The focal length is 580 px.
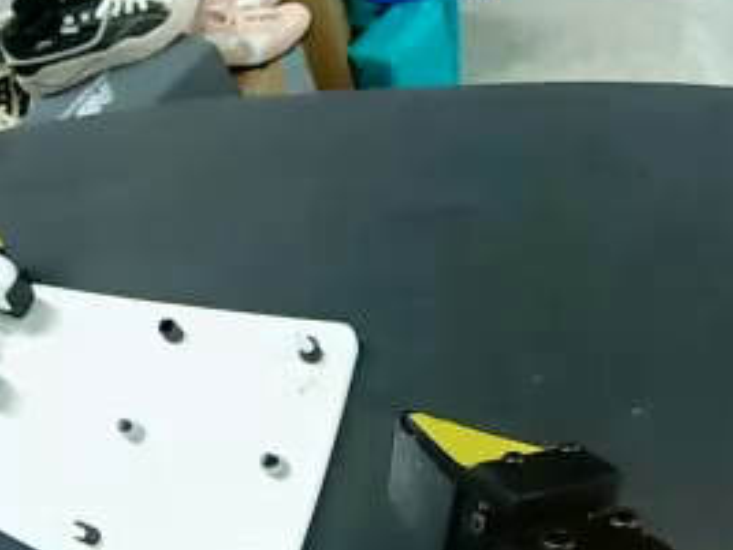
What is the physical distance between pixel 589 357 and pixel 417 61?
3.454 ft

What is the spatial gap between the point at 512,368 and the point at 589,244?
84 millimetres

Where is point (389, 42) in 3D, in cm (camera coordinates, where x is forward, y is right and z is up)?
(116.0, 6.9, 48.4)

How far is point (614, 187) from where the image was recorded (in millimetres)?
324

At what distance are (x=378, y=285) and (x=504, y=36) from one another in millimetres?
1549

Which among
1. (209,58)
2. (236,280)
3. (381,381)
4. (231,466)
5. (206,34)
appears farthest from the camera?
(206,34)

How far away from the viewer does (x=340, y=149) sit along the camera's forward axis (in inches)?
14.89

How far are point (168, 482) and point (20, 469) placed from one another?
0.308ft

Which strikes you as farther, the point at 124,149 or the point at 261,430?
the point at 124,149

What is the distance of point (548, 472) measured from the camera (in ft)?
0.287

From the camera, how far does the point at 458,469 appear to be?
3.79 inches

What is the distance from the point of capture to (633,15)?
1.600 m

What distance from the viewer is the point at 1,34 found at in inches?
27.29

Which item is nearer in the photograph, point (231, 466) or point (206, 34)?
point (231, 466)

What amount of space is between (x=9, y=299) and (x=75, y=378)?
6.9cm

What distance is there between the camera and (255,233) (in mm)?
349

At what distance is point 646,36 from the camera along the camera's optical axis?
152.9cm

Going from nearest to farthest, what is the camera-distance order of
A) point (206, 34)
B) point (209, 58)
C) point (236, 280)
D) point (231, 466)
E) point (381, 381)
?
point (231, 466) < point (381, 381) < point (236, 280) < point (209, 58) < point (206, 34)

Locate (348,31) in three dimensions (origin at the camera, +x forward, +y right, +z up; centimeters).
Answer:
(126.0, -1.9, 55.8)

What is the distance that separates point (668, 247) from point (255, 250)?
24.4cm

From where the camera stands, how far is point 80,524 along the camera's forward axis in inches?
9.47

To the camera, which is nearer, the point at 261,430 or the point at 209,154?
the point at 261,430

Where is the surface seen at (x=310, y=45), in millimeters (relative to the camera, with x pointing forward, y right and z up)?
(1087, -96, 455)
